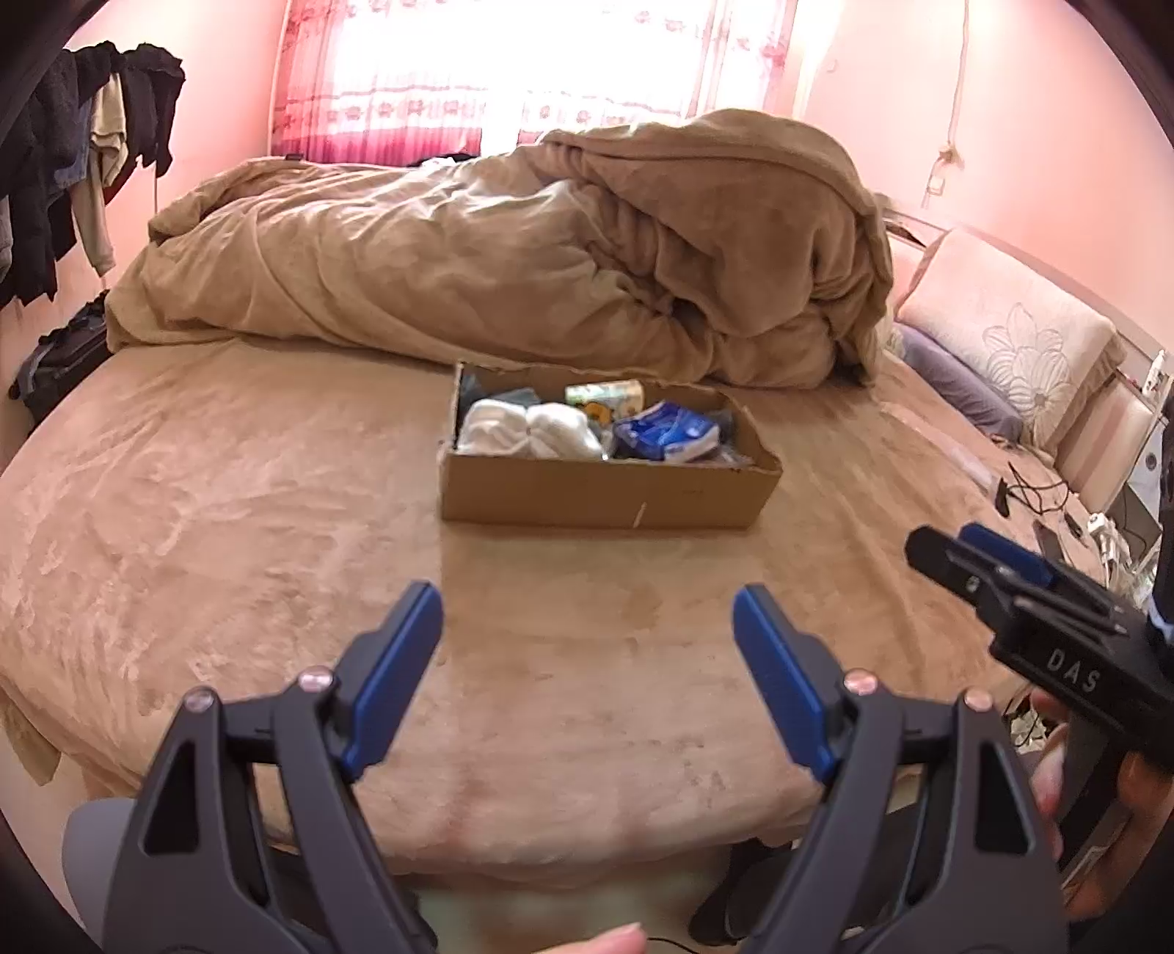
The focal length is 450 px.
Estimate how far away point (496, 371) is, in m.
0.37
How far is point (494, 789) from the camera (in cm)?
19.0
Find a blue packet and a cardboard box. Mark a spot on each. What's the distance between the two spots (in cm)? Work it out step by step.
Blue packet: at (666, 432), depth ≈ 33.2 cm
Cardboard box: at (523, 492), depth ≈ 29.5 cm
Offset in the image plane ≈ 11.0 cm
Depth offset = 33.2 - 29.5 = 3.7 cm
Distance = sqrt(offset in the image plane^2 + depth offset^2) = sqrt(11.0^2 + 3.7^2) = 11.6 cm
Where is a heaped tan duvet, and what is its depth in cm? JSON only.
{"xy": [723, 246], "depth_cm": 40.9}
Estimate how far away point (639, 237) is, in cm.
48.3
